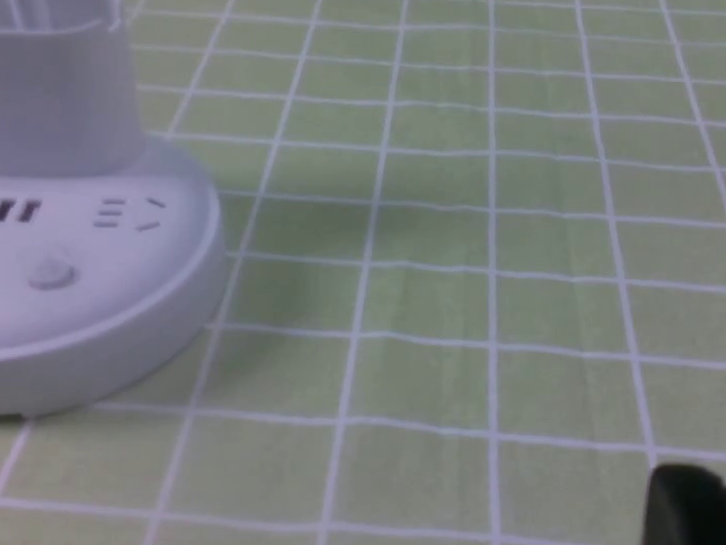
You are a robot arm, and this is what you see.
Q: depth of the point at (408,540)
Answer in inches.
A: 10.3 in
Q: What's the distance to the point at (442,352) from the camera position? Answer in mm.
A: 319 mm
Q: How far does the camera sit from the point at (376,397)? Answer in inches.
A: 11.9 in
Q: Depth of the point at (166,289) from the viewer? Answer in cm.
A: 30.3 cm
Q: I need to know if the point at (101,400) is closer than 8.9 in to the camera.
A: No
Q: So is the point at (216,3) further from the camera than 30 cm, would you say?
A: Yes
